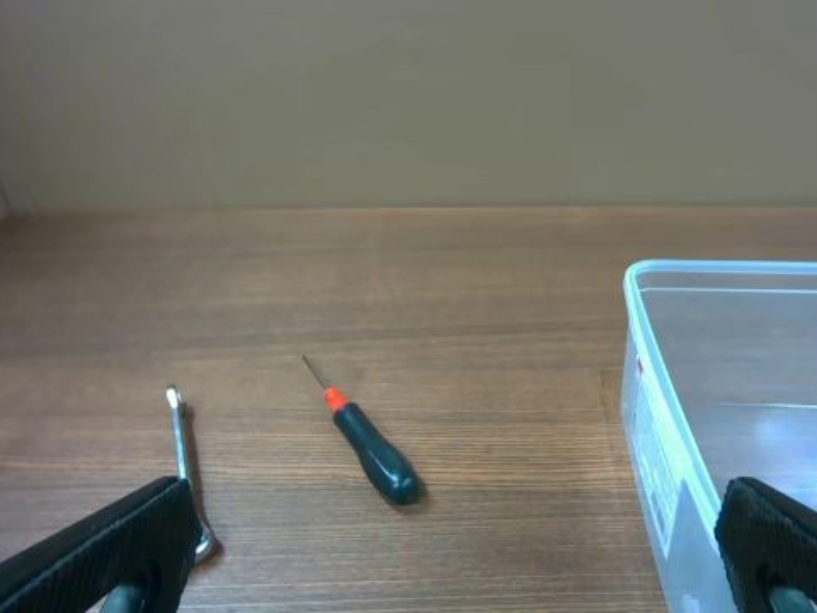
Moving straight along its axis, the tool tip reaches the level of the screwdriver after 15.3cm.
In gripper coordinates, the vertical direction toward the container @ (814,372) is down.
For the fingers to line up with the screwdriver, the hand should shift 3.7cm to the left.
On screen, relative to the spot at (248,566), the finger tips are higher.
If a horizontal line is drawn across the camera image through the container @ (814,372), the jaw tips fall below it.
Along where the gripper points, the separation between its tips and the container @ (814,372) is 21.1cm.
